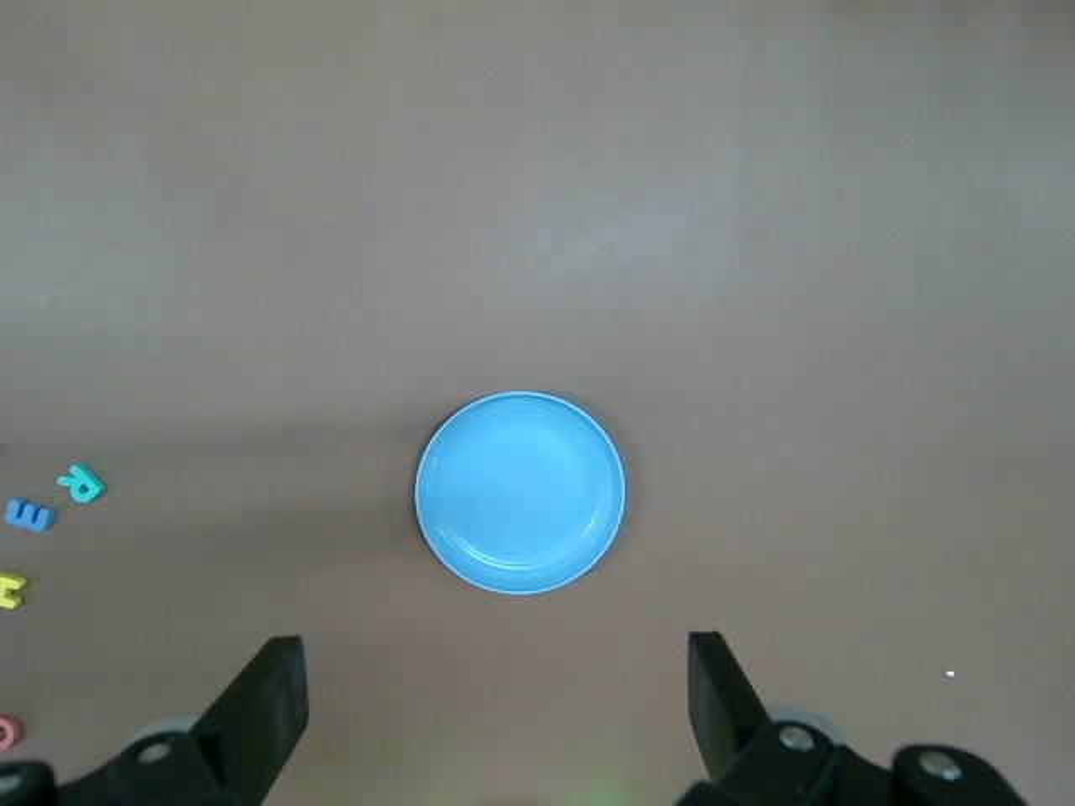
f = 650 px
[request] Can the hand, opened 3.7 inches, get around the blue plate? Reply YES or NO.
[reply] NO
